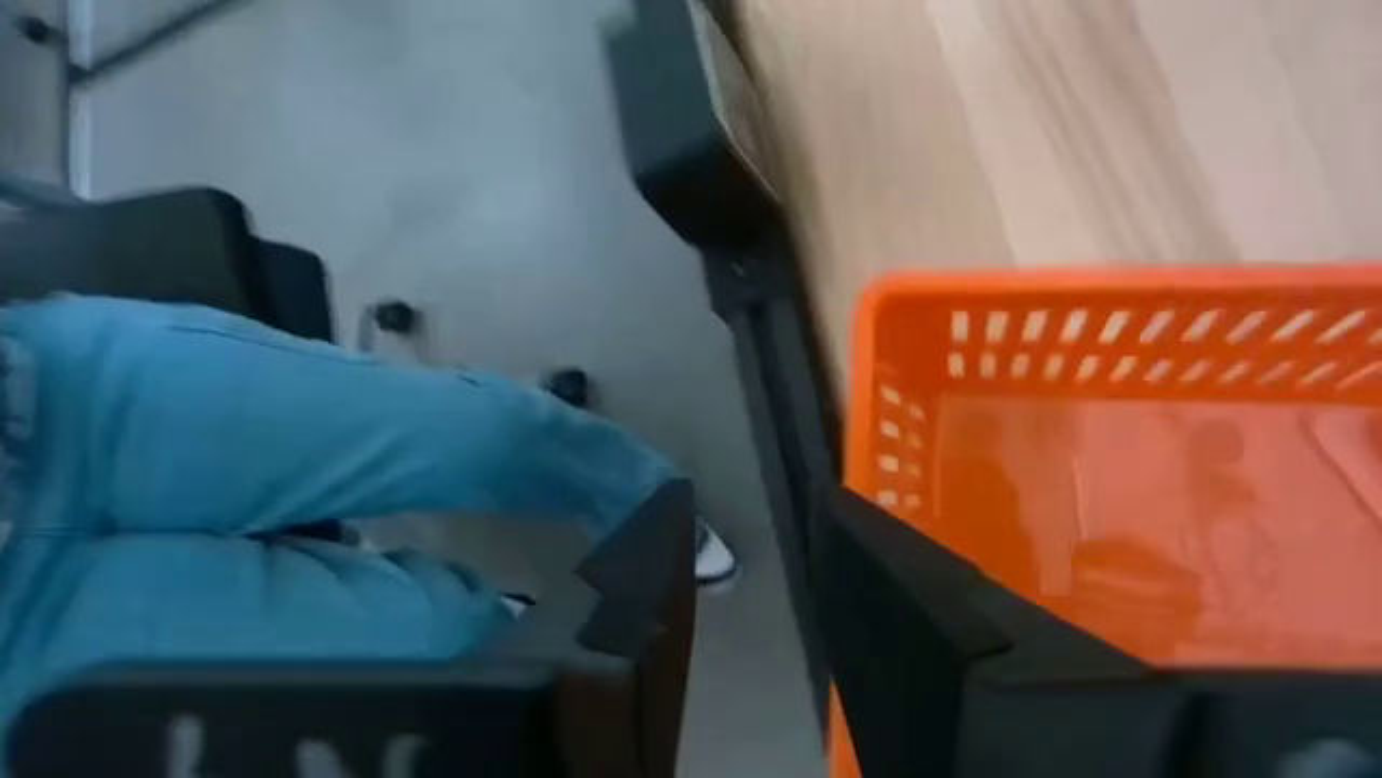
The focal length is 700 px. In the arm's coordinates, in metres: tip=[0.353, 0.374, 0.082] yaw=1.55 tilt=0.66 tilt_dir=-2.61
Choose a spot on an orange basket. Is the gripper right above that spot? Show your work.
Orange basket: pixel (1115, 422)
Spot straight below the gripper: (850, 515)
Offset right in the picture ≈ 0.066 m
Offset up in the picture ≈ 0.022 m
Picture right, in the arm's axes = (cos(yaw), sin(yaw)) = (cos(1.55), sin(1.55)) = (0.021, 1.000)
Picture up, in the arm's axes = (-sin(yaw), cos(yaw)) = (-1.000, 0.021)
Move = offset right × picture right + offset up × picture up = 0.066 × (0.021, 1.000) + 0.022 × (-1.000, 0.021) = (-0.021, 0.066) m
Goal = tip + move = (0.353, 0.374) + (-0.021, 0.066) = (0.332, 0.440) m
Distance to move = √((-0.021)² + 0.066²) = 0.069 m
Lined up (within 0.02 m)? 0.069 ≥ 0.02, so no
